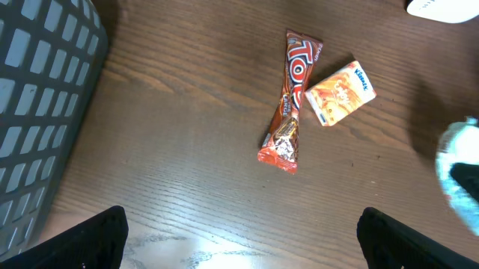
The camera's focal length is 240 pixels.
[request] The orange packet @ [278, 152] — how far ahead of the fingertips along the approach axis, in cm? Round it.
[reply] 19
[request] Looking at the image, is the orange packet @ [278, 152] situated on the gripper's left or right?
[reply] right
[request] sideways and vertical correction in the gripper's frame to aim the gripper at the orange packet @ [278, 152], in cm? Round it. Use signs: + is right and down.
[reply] [5, 8]
